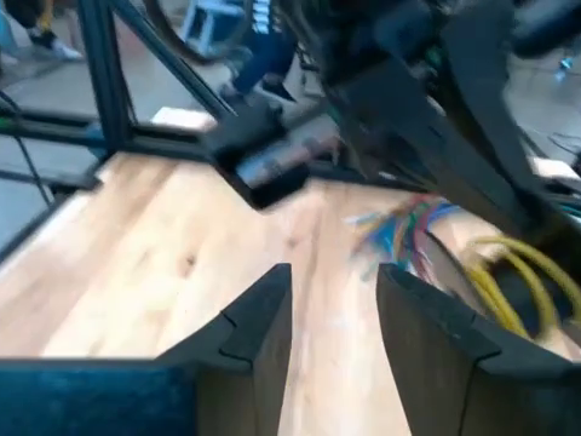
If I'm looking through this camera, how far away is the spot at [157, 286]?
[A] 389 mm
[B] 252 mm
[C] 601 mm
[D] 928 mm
[A]
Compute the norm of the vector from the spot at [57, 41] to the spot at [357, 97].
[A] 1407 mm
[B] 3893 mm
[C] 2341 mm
[B]
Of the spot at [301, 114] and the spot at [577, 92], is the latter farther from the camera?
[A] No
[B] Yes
[B]
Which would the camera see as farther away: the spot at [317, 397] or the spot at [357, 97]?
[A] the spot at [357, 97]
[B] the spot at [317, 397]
[B]
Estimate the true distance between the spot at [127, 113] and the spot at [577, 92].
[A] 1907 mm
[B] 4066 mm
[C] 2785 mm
[B]
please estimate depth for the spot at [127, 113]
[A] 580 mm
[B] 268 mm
[A]
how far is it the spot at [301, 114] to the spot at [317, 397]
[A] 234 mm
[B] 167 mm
[A]
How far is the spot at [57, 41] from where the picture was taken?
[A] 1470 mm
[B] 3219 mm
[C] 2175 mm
[B]
